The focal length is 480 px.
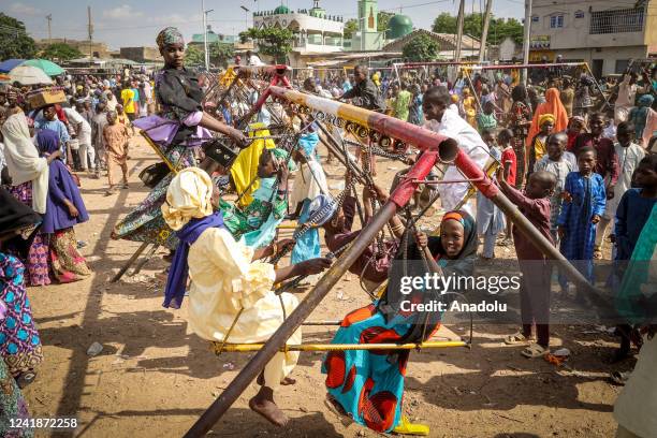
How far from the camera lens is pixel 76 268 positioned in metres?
6.28

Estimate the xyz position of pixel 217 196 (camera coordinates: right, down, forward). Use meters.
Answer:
(-0.83, -0.17, 3.63)

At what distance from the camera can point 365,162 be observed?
3186 millimetres

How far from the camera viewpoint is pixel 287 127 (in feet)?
17.3

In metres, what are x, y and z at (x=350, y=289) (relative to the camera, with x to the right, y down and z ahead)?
(0.27, 0.87, 6.00)

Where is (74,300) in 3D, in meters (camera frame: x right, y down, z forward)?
(-2.99, 0.96, 5.70)

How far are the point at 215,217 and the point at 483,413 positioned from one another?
98.8 inches

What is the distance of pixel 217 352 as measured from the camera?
3078mm

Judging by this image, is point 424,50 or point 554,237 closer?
point 554,237

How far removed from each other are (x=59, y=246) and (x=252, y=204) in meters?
2.77

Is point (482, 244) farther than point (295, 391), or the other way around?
point (482, 244)

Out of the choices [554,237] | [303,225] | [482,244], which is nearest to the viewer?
[303,225]

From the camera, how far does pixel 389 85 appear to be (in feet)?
60.9

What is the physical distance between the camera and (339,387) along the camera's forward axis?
3.11 metres

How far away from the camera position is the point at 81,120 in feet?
39.0

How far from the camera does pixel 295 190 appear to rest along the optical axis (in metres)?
6.34

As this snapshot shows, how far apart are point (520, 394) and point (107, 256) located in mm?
5882

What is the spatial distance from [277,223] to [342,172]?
7.42 metres

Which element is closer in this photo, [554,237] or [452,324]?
[452,324]

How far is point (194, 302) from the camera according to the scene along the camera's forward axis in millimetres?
3281

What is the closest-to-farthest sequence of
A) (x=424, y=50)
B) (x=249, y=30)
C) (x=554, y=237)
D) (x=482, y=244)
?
1. (x=554, y=237)
2. (x=482, y=244)
3. (x=424, y=50)
4. (x=249, y=30)

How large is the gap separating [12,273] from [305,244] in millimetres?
3073

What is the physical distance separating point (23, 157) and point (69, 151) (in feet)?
21.5
